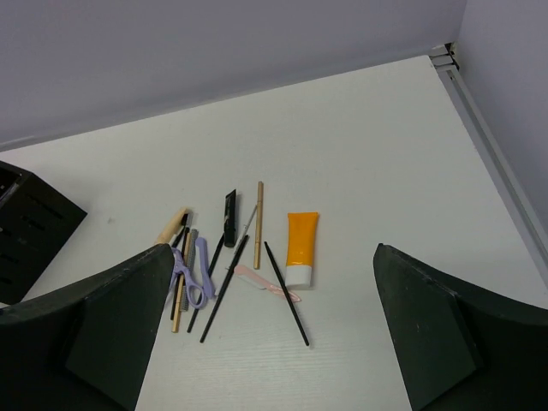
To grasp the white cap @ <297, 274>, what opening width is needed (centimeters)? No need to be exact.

3 centimeters

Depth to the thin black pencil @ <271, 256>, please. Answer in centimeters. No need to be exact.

48 centimeters

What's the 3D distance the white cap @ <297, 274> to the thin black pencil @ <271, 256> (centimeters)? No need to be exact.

5 centimeters

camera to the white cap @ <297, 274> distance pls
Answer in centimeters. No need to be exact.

45 centimeters

